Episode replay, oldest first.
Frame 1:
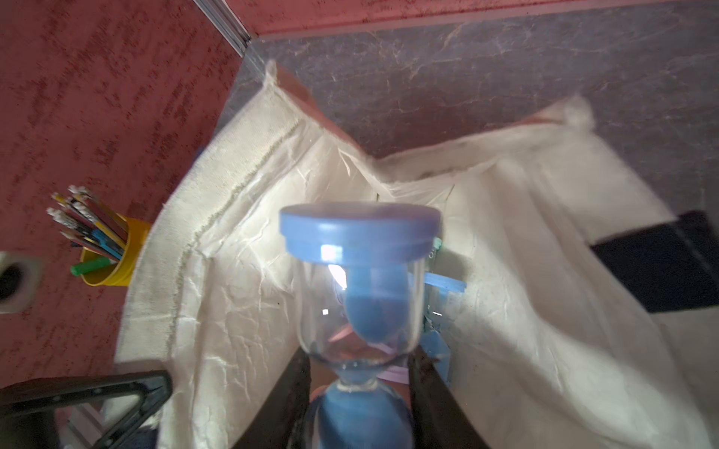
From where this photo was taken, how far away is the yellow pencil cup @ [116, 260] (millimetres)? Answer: around 335 mm
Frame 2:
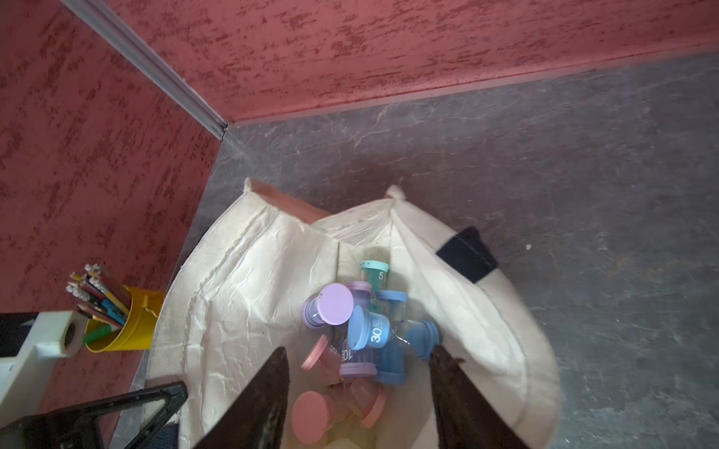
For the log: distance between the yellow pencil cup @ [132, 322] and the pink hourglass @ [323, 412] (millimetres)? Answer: around 324 mm
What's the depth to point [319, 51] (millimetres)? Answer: around 478 mm
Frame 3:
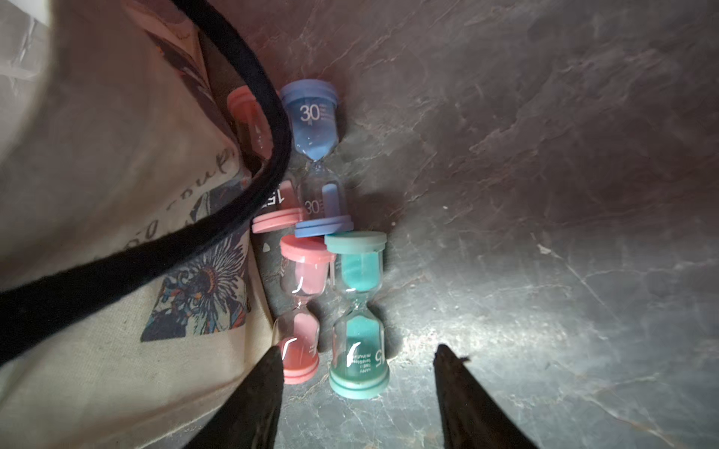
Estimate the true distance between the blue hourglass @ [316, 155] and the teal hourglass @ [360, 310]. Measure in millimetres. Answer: around 110 mm
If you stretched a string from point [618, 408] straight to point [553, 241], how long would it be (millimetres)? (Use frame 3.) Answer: around 94 mm
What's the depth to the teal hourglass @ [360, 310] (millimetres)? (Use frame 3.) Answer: around 183 mm
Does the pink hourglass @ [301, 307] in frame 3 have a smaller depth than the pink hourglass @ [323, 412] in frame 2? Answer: yes
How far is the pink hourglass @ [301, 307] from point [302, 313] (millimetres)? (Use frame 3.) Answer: around 4 mm
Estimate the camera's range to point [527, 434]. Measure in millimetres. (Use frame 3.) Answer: around 162 mm
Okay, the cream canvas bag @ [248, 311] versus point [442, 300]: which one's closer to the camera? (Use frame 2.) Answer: point [442, 300]
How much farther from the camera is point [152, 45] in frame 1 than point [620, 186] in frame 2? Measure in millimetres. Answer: 111 mm
